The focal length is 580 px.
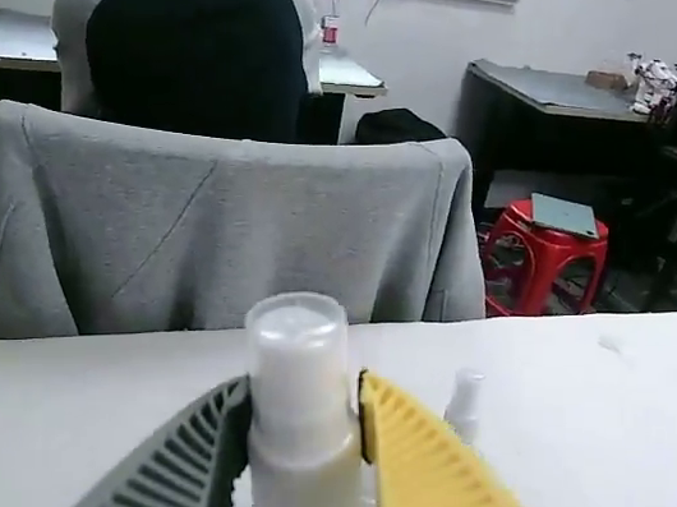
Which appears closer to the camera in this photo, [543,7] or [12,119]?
[12,119]

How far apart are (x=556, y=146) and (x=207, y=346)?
178.6 centimetres

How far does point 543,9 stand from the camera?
2.112m

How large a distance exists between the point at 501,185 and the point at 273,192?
1.727 metres

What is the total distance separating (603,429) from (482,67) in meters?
1.849

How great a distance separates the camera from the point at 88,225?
501 millimetres

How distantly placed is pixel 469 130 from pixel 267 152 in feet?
6.301

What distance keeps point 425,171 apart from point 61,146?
0.314m

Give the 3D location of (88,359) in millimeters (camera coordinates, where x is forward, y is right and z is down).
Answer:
(506, -222, 94)

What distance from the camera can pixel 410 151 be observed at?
540mm

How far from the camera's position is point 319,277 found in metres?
0.566

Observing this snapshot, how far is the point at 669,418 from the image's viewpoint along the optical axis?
516 millimetres

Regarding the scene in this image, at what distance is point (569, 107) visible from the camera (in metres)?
1.770

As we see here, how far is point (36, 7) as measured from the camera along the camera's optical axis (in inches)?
71.26

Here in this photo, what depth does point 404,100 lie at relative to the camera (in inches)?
86.36

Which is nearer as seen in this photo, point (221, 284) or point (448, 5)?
point (221, 284)

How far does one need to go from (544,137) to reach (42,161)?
182.4 centimetres

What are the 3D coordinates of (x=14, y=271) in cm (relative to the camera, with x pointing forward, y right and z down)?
(50.4, -28.7, 1.6)

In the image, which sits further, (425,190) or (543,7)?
(543,7)

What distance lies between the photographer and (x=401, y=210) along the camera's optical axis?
0.546 metres

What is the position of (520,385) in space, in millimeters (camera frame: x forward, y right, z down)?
(535, 167, 121)
